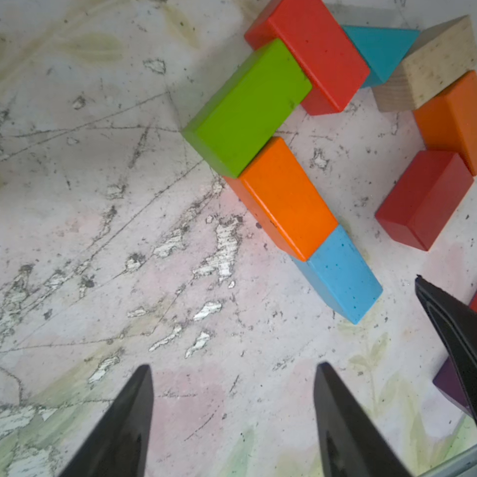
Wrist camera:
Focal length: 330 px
pointing at the plain-wood brick near (429, 62): required horizontal and vertical move
Use centimetres. No need to be exact. -> right by 11 centimeters and up by 7 centimeters
Is the teal triangle sitting left or right of the fingertips? -> right
Identify whether the end effector should move up or down in the wrist image to point at the red brick near (311, 41). -> up
From the fingertips, how far forward (along the gripper axis) is the red brick near (311, 41)? Use centimetres. No need to be exact. -> 12 centimeters
Estimate the left/right move needed to align the gripper with the red brick near (311, 41). Use centimetres. No need to be exact. -> right by 4 centimeters
depth of the plain-wood brick near (429, 62)
Use centimetres. No need to be exact. -> 20 centimeters
What is the depth value of the teal triangle? Use centimetres. No need to be exact. -> 18 centimeters
Operator here: in the gripper camera, should I jog up or down to aim at the teal triangle? -> up
